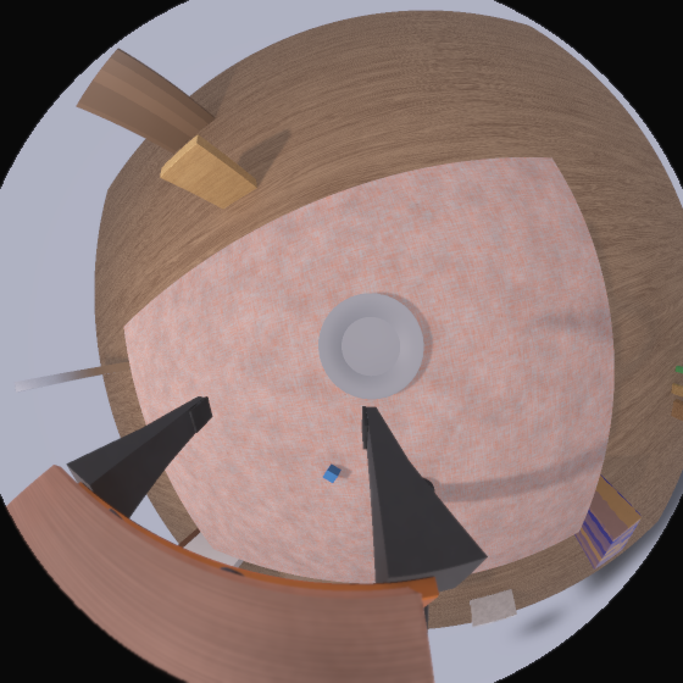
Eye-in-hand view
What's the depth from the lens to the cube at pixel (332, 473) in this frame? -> roughly 41 cm
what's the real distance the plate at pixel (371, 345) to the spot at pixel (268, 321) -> roughly 21 cm
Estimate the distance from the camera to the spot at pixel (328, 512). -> roughly 45 cm
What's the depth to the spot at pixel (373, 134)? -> roughly 111 cm
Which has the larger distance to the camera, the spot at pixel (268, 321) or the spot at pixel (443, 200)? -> the spot at pixel (268, 321)
